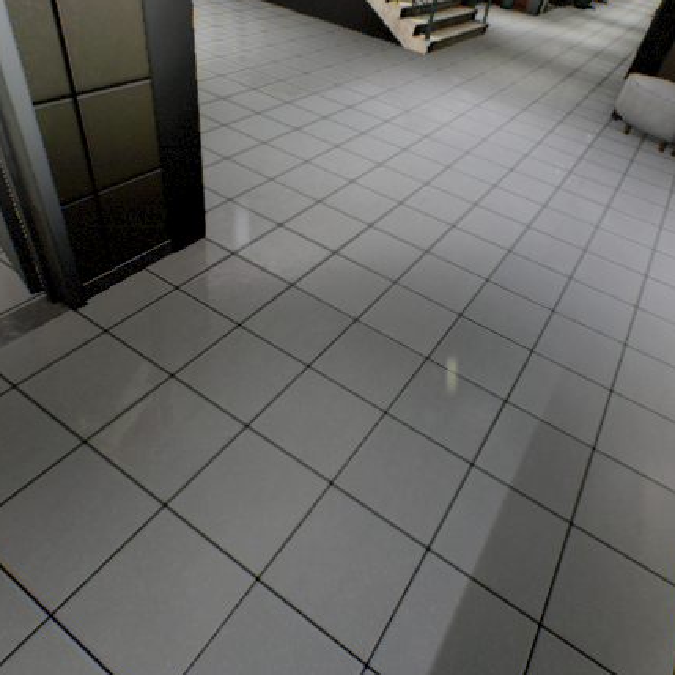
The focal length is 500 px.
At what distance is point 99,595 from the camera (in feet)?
6.30

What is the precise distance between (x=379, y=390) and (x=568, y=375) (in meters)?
1.20

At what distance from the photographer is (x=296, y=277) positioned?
11.0 feet

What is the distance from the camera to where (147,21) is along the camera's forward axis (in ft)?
7.89

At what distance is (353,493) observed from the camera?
2.31 metres

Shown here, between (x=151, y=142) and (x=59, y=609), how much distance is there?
225 centimetres

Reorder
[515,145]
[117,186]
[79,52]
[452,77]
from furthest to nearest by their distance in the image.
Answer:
[452,77] → [515,145] → [117,186] → [79,52]

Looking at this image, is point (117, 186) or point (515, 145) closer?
point (117, 186)

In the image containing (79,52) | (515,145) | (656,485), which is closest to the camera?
(79,52)

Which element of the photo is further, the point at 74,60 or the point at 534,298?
the point at 534,298

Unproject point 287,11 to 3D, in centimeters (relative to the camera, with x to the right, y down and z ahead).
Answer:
(-86, -568, 852)

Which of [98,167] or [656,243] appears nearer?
[98,167]

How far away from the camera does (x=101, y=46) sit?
2.32m

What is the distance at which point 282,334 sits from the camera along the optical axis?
2962 mm

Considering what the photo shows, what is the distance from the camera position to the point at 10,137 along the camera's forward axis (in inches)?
88.5

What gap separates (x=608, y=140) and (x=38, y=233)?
6.28 m

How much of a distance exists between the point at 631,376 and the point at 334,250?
2119 mm

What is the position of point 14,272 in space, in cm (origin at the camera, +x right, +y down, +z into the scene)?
(-190, -39, 306)

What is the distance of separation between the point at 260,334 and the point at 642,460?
218cm

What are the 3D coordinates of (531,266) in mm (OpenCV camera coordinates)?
(1501, -553, 3789)

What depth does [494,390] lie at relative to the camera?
2839 mm

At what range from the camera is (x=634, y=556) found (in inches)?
88.1

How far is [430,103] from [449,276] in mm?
3618
